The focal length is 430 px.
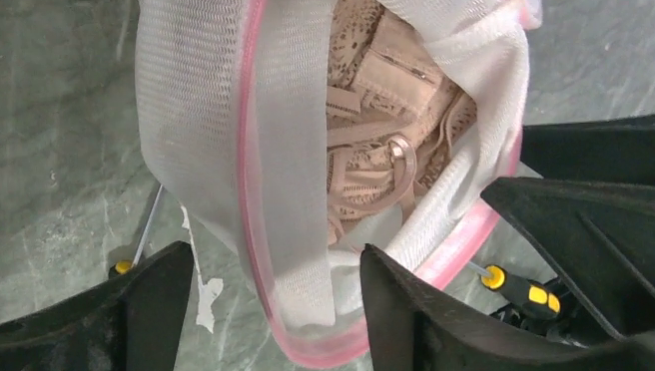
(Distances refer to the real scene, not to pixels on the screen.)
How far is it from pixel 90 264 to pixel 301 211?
10.5 cm

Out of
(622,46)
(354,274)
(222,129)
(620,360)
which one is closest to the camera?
(620,360)

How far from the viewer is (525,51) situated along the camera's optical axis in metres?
0.160

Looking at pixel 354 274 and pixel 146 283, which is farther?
pixel 354 274

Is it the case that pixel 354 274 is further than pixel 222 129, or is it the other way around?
pixel 354 274

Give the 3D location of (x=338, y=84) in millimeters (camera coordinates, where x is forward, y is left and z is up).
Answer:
(185, -5, 43)

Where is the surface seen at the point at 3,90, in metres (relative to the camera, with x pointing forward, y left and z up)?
(0.147, 0.117, 0.035)

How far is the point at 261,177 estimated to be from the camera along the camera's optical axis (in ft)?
0.425

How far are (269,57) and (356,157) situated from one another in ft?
0.260

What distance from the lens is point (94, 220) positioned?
17.7 centimetres

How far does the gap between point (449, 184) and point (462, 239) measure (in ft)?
0.111

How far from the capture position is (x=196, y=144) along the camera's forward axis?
12.0cm

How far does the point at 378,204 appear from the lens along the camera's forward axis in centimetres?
19.8

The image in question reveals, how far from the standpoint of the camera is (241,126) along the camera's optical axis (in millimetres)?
111

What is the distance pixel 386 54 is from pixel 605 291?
130 mm

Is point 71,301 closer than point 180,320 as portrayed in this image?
Yes

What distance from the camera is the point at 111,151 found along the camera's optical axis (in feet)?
0.569

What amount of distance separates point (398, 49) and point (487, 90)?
3.8cm

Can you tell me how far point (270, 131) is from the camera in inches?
5.02

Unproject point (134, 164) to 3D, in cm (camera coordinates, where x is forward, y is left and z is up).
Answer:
(18.0, 8.3, 0.9)

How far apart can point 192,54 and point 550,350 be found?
0.332ft

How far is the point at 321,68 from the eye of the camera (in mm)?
140

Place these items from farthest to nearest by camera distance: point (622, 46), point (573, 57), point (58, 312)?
point (622, 46) > point (573, 57) > point (58, 312)
